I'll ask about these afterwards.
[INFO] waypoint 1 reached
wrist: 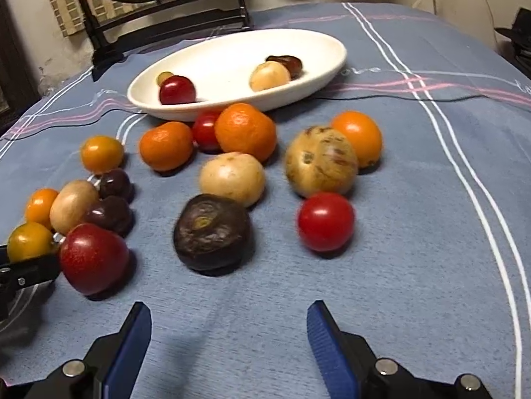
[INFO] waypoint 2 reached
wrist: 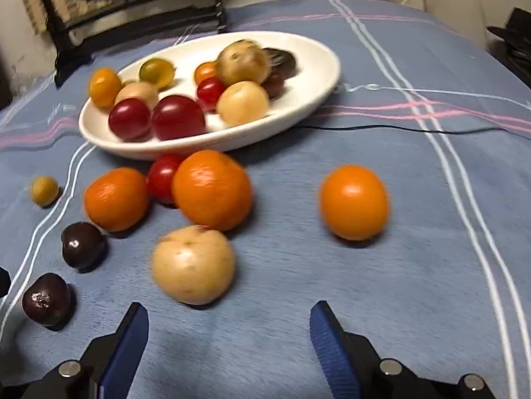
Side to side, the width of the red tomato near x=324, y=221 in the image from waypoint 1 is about 3.0 cm.
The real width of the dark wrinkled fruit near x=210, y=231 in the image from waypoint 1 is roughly 4.4 cm.
